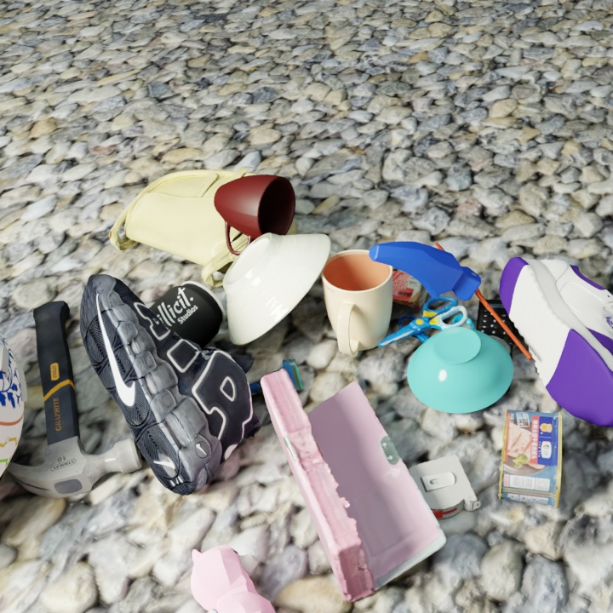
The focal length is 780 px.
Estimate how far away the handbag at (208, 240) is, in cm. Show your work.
Edge pixels: (112, 225), (295, 231)
Physical size across the line of sight ≈ 26.2 cm
Apparent size = √((295 - 112)² + (231 - 225)²) = 183 px
Depth = focal length × physical size / apparent size = 780 × 26.2 / 183 = 111.7 cm
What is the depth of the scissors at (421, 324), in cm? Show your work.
Edge pixels: (377, 346), (472, 322)
Physical size across the line of sight ≈ 12.0 cm
Apparent size = √((472 - 377)² + (346 - 322)²) = 98 px
Depth = focal length × physical size / apparent size = 780 × 12.0 / 98 = 95.5 cm
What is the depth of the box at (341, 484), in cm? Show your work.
Edge pixels: (281, 368), (373, 593)
Physical size across the line of sight ≈ 24.0 cm
Apparent size = √((373 - 281)² + (593 - 368)²) = 243 px
Depth = focal length × physical size / apparent size = 780 × 24.0 / 243 = 77.0 cm
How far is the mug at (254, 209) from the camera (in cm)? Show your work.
Edge pixels: (214, 206), (295, 206)
Physical size across the line of sight ≈ 10.6 cm
Apparent size = 295 - 214 = 81 px
Depth = focal length × physical size / apparent size = 780 × 10.6 / 81 = 102.1 cm
